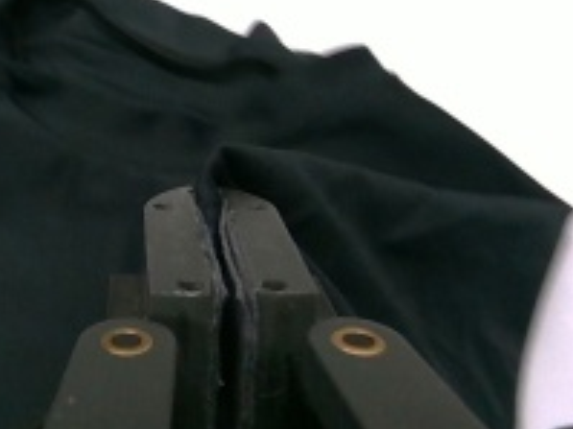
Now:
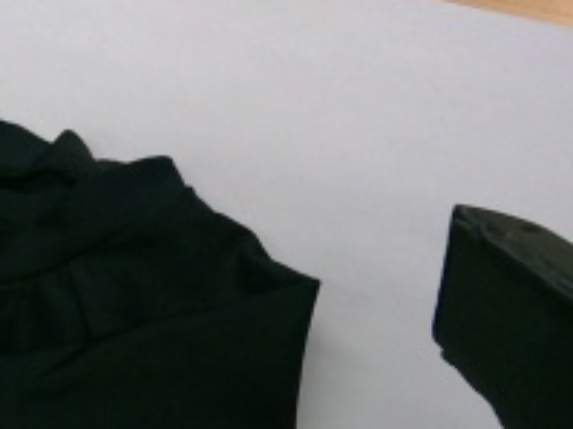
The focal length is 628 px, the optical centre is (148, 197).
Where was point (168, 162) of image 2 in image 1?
[366, 51]
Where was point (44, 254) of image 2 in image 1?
[251, 144]
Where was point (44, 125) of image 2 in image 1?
[227, 16]
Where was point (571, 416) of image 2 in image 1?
on the gripper
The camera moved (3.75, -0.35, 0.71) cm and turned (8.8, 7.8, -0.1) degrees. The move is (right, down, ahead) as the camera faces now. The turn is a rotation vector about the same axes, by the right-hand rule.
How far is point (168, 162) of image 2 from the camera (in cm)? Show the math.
Match in image 1: (366, 51)
Lens distortion: small
Corrected for the turn = (366, 51) rotated by (-8.8, -7.8, 0.1) degrees = (270, 154)
Parallax in x = 270 - 168 = 102 px
Pixels from centre = 270 - 148 = 122 px
Depth = (focal length · move right - pixels from centre · move ahead) / parallax = (628 · 3.75 - 122 · 0.71) / 102 = (2355 - 86.62) / 102 = 2268.38 / 102 = 22.2 cm
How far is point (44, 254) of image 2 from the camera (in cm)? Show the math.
Match in image 1: (251, 144)
Lens distortion: small
Corrected for the turn = (251, 144) rotated by (-8.8, -7.8, 0.1) degrees = (164, 241)
Parallax in x = 164 - 44 = 120 px
Pixels from centre = 164 - 148 = 16 px
Depth = (focal length · move right - pixels from centre · move ahead) / parallax = (628 · 3.75 - 16 · 0.71) / 120 = (2355 - 11.36) / 120 = 2343.64 / 120 = 19.5 cm
